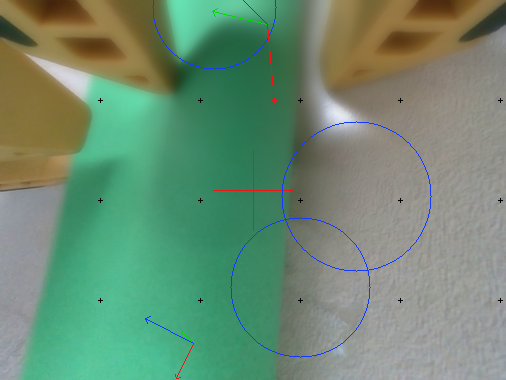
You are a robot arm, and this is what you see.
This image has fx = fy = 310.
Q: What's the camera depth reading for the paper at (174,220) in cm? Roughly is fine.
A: 8
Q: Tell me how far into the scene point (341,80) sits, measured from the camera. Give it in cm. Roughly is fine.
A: 8
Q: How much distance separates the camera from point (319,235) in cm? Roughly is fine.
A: 8
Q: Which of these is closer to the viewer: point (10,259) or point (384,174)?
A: point (384,174)
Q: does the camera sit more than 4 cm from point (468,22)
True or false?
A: true
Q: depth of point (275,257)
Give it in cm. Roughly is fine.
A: 8
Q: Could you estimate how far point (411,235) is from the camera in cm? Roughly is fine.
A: 7
